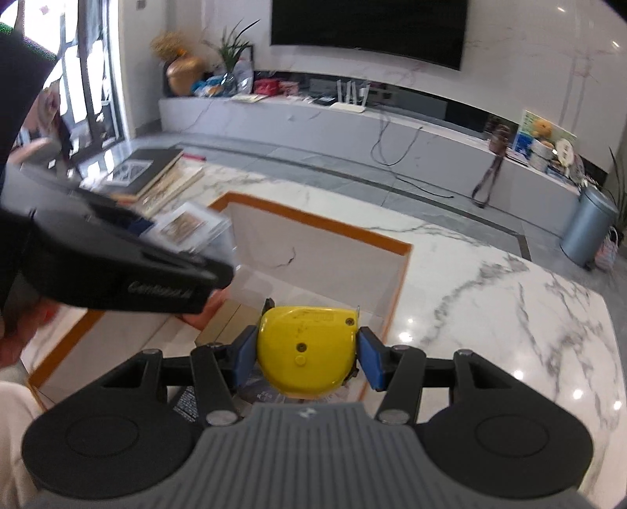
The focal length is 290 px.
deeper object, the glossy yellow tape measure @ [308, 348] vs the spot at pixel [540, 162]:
spot at pixel [540, 162]
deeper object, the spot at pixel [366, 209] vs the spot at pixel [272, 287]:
spot at pixel [366, 209]
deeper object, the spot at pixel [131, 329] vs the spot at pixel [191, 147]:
spot at pixel [191, 147]
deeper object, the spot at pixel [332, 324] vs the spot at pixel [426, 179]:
spot at pixel [426, 179]
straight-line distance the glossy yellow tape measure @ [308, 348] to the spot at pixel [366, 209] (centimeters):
43.5
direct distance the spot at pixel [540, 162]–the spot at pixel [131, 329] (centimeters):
189.6
